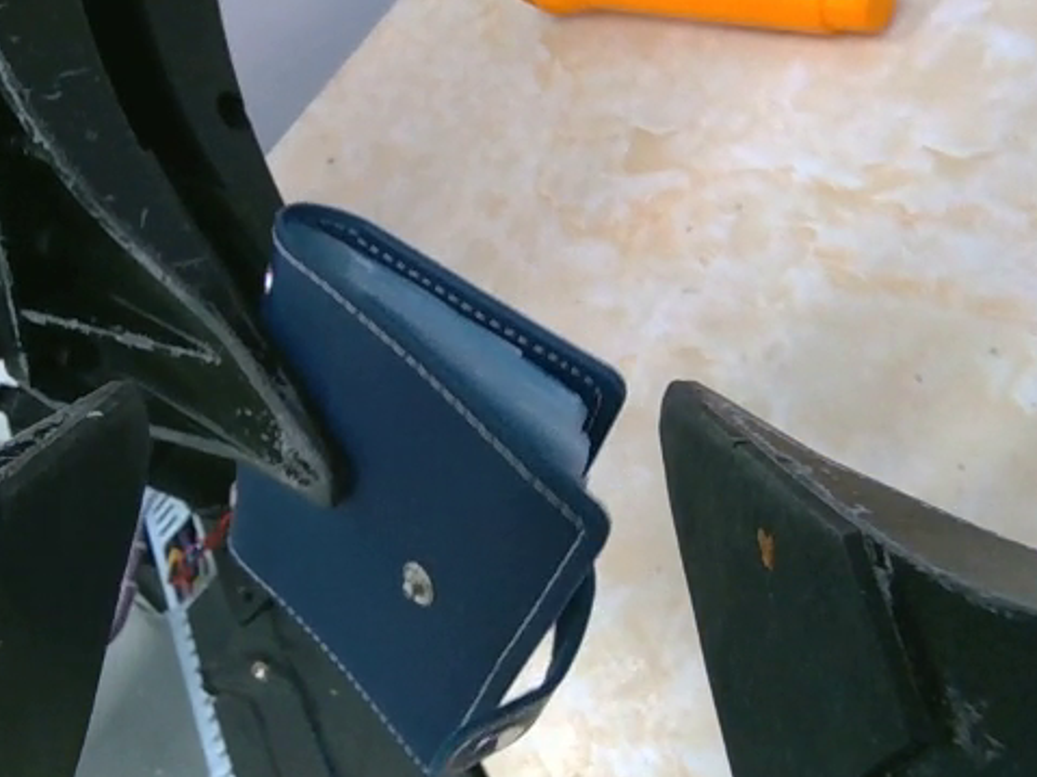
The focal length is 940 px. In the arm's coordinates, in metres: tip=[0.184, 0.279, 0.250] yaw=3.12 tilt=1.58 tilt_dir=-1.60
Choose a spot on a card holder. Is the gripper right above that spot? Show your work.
Card holder: at (431, 576)
Spot straight below the gripper: (440, 424)
Offset right in the picture: about -0.023 m
Offset up in the picture: about -0.011 m
Picture right, in the arm's axes = (cos(yaw), sin(yaw)) = (cos(3.12), sin(3.12)) = (-1.000, 0.022)
Picture up, in the arm's axes = (-sin(yaw), cos(yaw)) = (-0.022, -1.000)
Move = offset right * picture right + offset up * picture up = -0.023 * (-1.000, 0.022) + (-0.011) * (-0.022, -1.000) = (0.023, 0.010) m
Goal = tip + move = (0.184, 0.279) + (0.023, 0.010) = (0.207, 0.289) m
Distance to move = sqrt(0.023^2 + 0.010^2) = 0.025 m
Lined up (within 0.02 m)? 0.025 >= 0.02, so no
